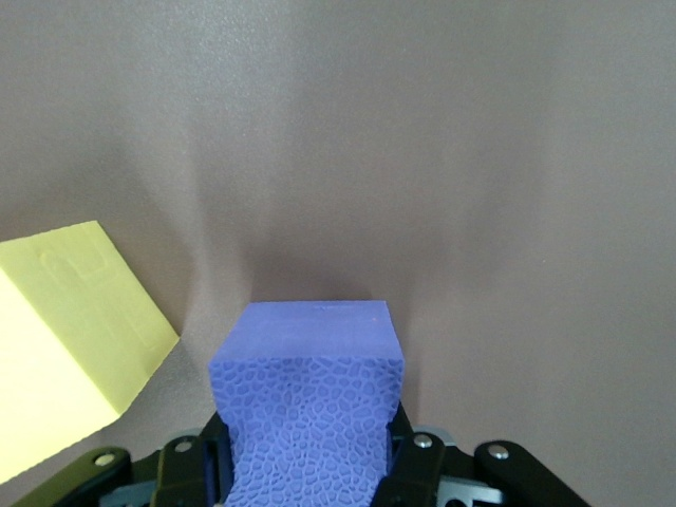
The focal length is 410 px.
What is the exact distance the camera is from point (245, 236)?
0.173 metres

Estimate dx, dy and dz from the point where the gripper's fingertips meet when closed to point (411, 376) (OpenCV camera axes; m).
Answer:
(0.044, -0.003, 0.027)

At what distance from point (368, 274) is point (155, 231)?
9.2 cm

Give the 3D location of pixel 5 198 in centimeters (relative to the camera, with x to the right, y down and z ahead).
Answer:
(-13.6, -2.3, 16.4)

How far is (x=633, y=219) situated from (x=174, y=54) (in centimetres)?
20.5

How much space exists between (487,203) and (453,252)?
0.026 metres

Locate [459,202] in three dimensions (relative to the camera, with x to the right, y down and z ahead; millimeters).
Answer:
(51, -23, 174)

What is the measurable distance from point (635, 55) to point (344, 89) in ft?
0.391

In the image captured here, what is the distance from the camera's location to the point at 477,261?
18.1 cm

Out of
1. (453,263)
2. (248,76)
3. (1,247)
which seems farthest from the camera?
(453,263)

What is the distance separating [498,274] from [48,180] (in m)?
0.194

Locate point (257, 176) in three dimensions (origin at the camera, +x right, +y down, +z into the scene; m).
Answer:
(-0.034, -0.032, 0.168)

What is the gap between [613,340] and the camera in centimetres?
19.3

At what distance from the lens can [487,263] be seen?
18.1cm

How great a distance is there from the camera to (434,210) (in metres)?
0.175

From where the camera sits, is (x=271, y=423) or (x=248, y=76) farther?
(x=248, y=76)

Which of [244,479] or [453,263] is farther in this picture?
[453,263]

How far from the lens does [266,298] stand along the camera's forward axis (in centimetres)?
17.9

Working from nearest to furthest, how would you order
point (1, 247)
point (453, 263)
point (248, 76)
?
point (1, 247)
point (248, 76)
point (453, 263)

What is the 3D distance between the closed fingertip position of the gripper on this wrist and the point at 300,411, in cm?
4.5

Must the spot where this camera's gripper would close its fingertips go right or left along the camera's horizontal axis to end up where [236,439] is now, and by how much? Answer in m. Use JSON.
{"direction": "left", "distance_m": 0.021}

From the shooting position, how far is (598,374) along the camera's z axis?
0.197 metres

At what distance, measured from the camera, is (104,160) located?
0.535 feet

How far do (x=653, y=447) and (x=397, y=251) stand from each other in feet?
0.561

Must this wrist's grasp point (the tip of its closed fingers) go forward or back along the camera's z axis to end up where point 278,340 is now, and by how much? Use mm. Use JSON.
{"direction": "back", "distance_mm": 31}

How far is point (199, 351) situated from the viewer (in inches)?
7.14

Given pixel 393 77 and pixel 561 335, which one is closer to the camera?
pixel 393 77
